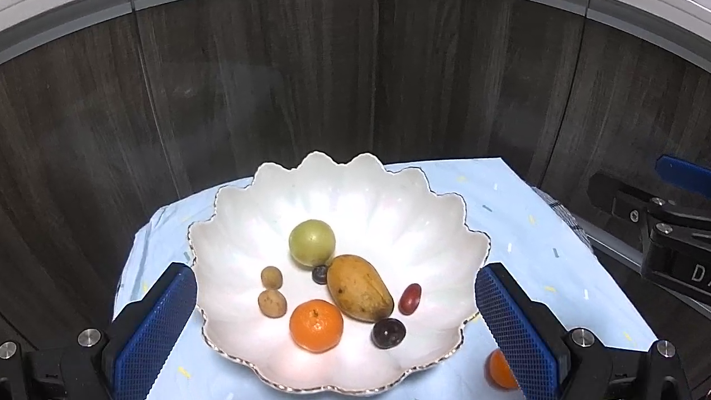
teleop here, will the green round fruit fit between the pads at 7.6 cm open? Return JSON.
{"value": true}

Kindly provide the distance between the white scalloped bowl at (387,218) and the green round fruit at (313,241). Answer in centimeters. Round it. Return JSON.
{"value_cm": 11}

